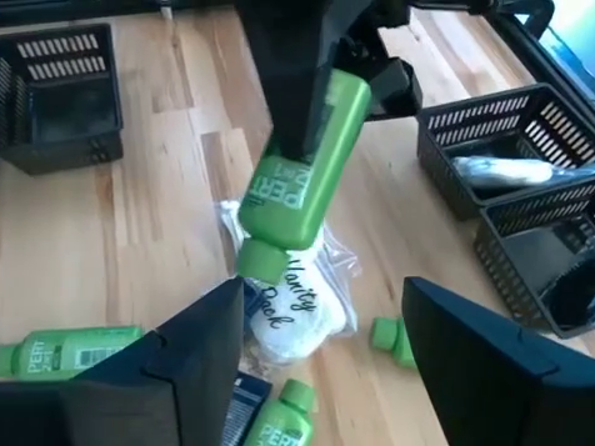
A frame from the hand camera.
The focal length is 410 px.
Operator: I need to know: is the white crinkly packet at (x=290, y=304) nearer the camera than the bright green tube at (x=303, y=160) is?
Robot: No.
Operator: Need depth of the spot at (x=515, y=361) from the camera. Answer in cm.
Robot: About 6.3 centimeters.
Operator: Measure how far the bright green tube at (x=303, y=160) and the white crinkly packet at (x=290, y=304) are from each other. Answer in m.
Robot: About 0.149 meters.
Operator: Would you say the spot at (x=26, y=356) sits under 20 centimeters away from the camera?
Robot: No.
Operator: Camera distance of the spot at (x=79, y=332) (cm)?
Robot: About 28.1 centimeters.
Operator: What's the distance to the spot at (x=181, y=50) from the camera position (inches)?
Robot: About 18.7 inches.
